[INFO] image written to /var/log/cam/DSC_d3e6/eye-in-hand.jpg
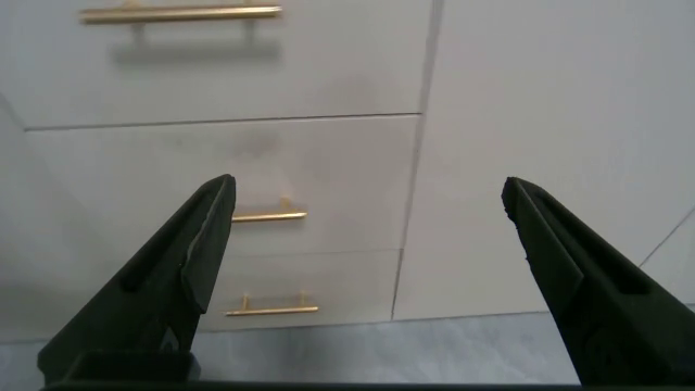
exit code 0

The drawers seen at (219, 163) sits 40.3 centimeters from the camera.
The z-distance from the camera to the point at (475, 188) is 48.1 centimeters.
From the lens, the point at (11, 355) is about 74.1 centimeters away.
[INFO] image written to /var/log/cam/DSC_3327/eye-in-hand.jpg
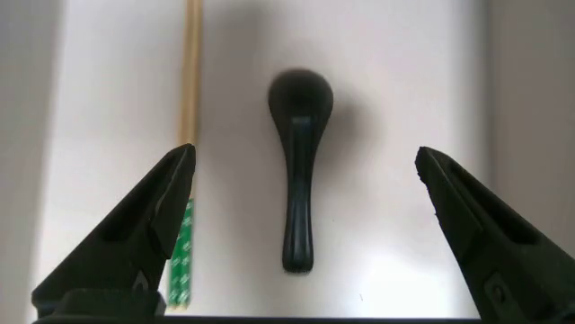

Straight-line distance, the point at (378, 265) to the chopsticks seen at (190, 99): 17.8 centimeters.
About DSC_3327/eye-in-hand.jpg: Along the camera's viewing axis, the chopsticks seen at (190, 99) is 21.1 centimeters out.
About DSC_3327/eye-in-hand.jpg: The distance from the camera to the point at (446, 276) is 19.9 centimeters.
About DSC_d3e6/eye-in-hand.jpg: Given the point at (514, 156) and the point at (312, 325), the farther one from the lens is the point at (312, 325).
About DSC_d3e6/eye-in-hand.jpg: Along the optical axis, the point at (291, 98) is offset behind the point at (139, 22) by 7.8 centimeters.
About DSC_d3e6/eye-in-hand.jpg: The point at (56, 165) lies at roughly 38.5 centimeters from the camera.
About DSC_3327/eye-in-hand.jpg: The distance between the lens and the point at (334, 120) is 21.2 centimeters.
